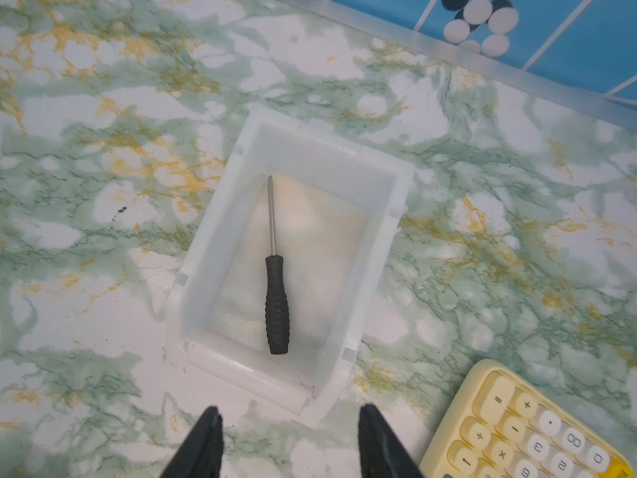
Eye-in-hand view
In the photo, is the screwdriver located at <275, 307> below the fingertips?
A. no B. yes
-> A.
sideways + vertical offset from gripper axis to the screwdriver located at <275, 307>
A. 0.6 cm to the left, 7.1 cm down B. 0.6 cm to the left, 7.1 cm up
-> A.
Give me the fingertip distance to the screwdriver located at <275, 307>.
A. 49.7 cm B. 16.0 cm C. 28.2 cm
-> B.
